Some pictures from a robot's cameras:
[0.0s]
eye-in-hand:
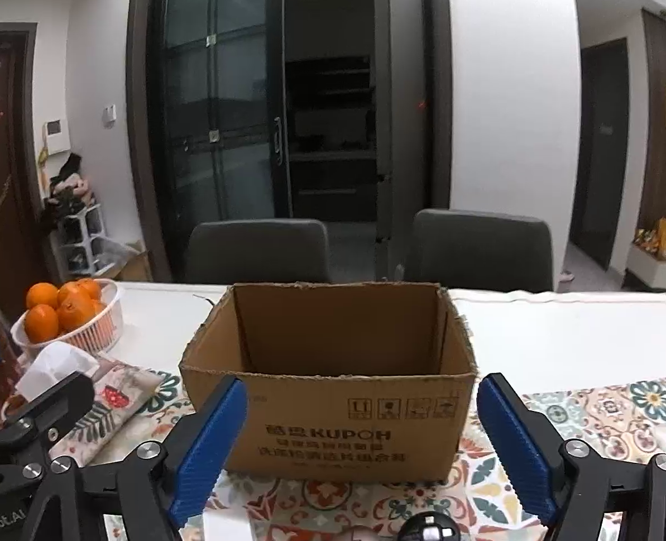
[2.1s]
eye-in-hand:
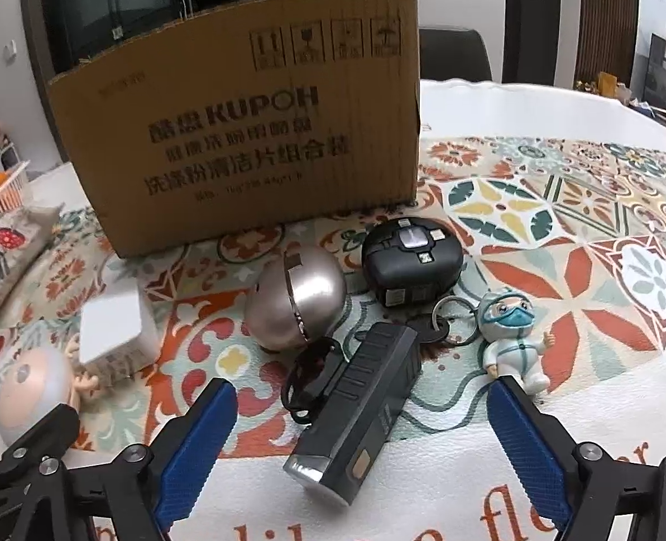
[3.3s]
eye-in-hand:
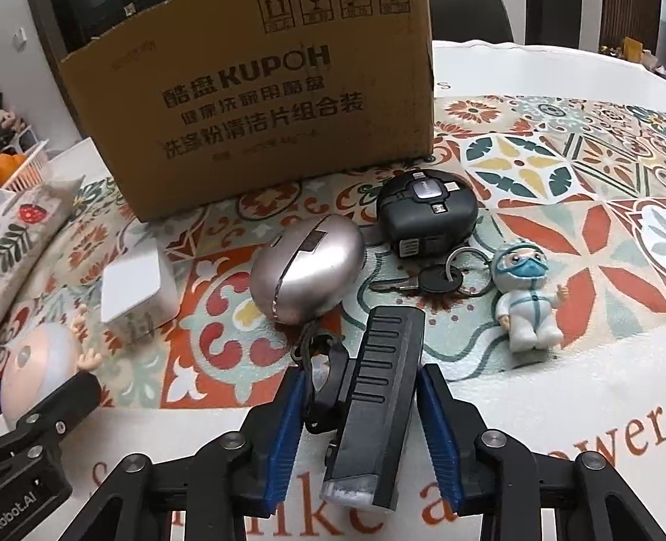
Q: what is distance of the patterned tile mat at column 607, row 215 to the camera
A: 16.6 cm
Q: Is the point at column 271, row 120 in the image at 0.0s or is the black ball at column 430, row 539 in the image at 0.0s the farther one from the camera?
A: the point at column 271, row 120 in the image at 0.0s
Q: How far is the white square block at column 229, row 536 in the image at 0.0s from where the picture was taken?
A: 21.8 cm
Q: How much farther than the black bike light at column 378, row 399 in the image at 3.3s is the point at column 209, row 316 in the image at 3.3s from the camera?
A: 7.8 cm
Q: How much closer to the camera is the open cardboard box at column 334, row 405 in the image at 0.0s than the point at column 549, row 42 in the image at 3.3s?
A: 197.3 cm
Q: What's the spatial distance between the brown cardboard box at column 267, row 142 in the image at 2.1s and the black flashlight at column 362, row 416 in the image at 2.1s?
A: 15.7 cm
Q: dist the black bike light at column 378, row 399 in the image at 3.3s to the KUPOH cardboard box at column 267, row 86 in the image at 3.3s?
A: 17.4 cm
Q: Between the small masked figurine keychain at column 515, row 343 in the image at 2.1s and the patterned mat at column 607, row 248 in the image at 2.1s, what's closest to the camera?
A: the small masked figurine keychain
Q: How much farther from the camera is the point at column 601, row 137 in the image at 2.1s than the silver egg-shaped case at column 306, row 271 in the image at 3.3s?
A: 20.4 cm
